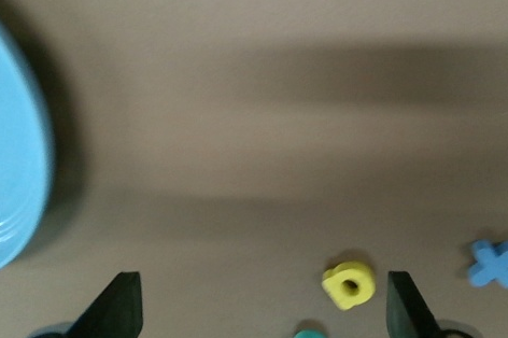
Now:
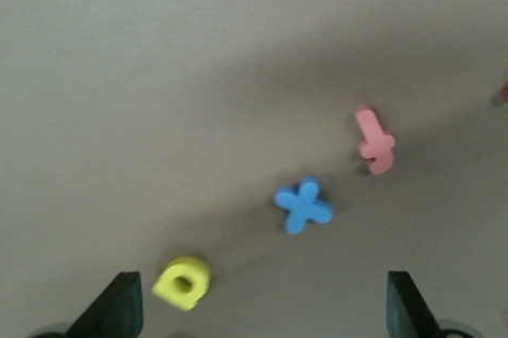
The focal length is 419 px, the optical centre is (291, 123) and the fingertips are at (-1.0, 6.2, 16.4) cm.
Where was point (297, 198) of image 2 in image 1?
[496, 259]
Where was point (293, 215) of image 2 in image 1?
[484, 271]
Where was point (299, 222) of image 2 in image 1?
[486, 278]
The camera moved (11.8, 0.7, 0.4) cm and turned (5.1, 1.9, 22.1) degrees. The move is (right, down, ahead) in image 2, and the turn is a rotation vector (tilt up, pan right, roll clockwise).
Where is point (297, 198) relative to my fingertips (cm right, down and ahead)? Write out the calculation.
Same point in image 1: (496, 259)
Lens distortion: small
Without the rotation = (496, 259) rotated by (-5.1, -1.9, -22.1) degrees = (527, 211)
Parallax in x = 527 - 297 = 230 px
Pixels from centre = 527 - 291 = 236 px
Depth = (focal length * move right - pixels from centre * move ahead) / parallax = (419 * 11.8 - 236 * 0.4) / 230 = (4944.2 - 94.4) / 230 = 4849.8 / 230 = 21.1 cm
Right of the camera = (x - centre x) * depth / focal length = (297 - 291) * 21.1 / 419 = 0.3 cm
Down from the camera = (y - centre y) * depth / focal length = (198 - 123) * 21.1 / 419 = 3.8 cm
From the fingertips = (right, down, depth) - fingertips = (0.3, 3.8, 21.1) - (-1.0, 6.2, 16.4) = (1.3, -2.4, 4.7) cm
Between the fingers? no
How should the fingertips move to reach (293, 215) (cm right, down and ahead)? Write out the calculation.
Same point in image 1: (484, 271)
Lens distortion: small
Without the rotation = (484, 271) rotated by (-5.1, -1.9, -22.1) degrees = (521, 227)
Parallax in x = 521 - 293 = 228 px
Pixels from centre = 521 - 291 = 230 px
Depth = (focal length * move right - pixels from centre * move ahead) / parallax = (419 * 11.8 - 230 * 0.4) / 228 = (4944.2 - 92) / 228 = 4852.2 / 228 = 21.3 cm
Right of the camera = (x - centre x) * depth / focal length = (293 - 291) * 21.3 / 419 = 0.1 cm
Down from the camera = (y - centre y) * depth / focal length = (215 - 123) * 21.3 / 419 = 4.7 cm
From the fingertips = (right, down, depth) - fingertips = (0.1, 4.7, 21.3) - (-1.0, 6.2, 16.4) = (1.1, -1.5, 4.9) cm
Between the fingers? no
